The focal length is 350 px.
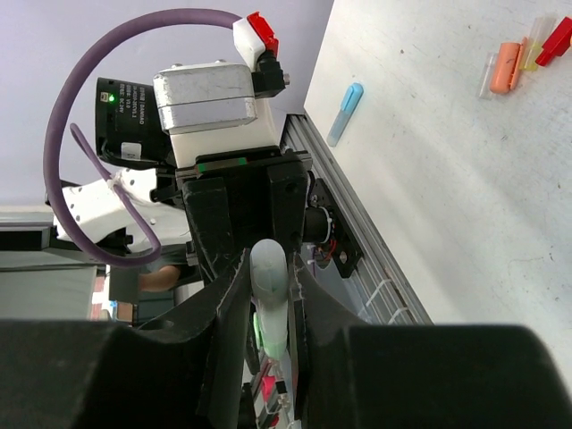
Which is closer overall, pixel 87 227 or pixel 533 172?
pixel 533 172

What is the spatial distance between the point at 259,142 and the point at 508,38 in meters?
0.269

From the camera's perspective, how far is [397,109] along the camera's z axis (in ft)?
1.515

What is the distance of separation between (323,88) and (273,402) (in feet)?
2.551

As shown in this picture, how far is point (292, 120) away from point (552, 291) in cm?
64.9

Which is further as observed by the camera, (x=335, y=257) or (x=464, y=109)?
(x=335, y=257)

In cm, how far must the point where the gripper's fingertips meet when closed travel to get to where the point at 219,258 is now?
6.6

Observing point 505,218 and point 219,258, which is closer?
point 219,258

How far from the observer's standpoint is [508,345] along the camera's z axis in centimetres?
3.3

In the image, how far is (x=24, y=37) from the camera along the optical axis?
22.28 inches

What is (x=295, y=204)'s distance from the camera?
0.206 meters

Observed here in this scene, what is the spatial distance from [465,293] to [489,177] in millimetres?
121

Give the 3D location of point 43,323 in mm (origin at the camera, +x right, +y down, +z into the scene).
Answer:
(-24, 10, 34)

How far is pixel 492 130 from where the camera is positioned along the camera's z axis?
32.9 cm

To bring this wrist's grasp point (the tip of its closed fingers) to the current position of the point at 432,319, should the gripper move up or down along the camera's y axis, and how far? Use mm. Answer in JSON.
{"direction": "down", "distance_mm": 99}

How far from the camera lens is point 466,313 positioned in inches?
14.15

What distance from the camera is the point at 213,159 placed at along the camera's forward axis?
20.1 centimetres

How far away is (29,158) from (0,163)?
0.054m

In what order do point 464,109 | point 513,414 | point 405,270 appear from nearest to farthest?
point 513,414 < point 464,109 < point 405,270

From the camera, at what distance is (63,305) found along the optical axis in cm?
286.3

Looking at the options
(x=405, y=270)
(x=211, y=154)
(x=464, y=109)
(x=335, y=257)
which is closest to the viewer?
(x=211, y=154)

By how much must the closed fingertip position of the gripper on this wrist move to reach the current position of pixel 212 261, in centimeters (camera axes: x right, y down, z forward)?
(-3.7, 0.8, 5.6)

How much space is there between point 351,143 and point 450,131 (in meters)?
0.210

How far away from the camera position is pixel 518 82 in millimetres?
304

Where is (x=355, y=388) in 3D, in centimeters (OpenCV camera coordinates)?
(0.6, 1.5, 3.1)

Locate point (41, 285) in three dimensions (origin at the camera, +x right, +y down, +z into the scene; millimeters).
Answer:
(-2023, 544, 2862)

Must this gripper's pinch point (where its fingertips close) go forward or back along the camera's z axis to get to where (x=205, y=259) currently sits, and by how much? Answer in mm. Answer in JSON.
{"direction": "forward", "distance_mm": 67}
